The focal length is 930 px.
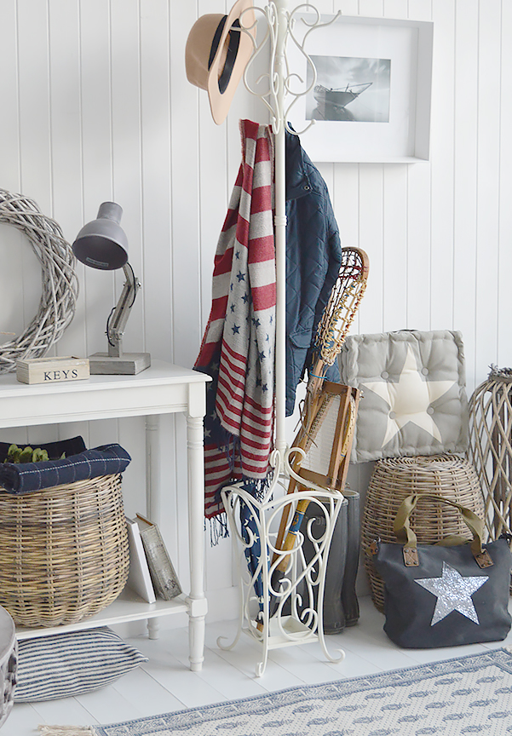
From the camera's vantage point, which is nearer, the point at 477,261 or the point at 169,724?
the point at 169,724

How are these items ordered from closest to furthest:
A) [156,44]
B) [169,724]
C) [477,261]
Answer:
[169,724] < [156,44] < [477,261]

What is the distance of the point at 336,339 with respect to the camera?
8.31ft

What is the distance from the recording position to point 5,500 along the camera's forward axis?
2.22m

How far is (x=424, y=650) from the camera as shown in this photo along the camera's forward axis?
2.60 meters

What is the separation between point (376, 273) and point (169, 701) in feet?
4.77

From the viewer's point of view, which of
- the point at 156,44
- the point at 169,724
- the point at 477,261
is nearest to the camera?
the point at 169,724

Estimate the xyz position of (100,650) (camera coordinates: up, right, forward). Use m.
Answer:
(-0.72, -0.40, 2.40)

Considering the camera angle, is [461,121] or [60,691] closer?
[60,691]

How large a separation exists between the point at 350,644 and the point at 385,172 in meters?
1.46

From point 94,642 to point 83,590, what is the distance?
213mm

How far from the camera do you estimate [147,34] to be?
2.60 metres

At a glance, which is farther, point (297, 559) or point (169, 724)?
point (297, 559)

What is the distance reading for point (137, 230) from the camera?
266 centimetres

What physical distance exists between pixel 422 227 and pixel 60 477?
151cm

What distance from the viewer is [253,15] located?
2.41 m

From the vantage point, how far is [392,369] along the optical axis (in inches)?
116

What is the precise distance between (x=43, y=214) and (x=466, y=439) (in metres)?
1.53

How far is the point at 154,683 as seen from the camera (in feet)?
7.97

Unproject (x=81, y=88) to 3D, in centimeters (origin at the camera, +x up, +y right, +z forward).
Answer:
(77, -48, 255)

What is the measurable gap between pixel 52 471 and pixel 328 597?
0.95 metres

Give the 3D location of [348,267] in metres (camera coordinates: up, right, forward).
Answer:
(0.28, 0.26, 2.57)

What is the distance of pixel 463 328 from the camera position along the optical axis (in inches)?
125
